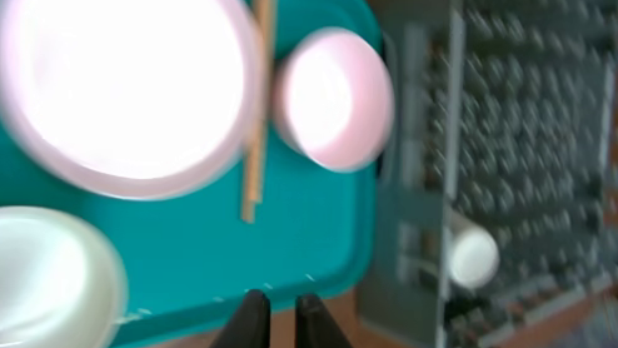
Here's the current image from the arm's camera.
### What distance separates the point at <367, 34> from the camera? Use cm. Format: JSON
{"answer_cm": 41.5}

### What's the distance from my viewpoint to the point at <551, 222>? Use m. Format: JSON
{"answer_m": 0.660}

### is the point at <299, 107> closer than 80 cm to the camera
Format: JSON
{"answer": true}

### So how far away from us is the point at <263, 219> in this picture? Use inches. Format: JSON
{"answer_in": 14.7}

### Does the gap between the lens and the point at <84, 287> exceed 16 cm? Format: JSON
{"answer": true}

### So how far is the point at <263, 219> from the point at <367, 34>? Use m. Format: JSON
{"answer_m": 0.214}

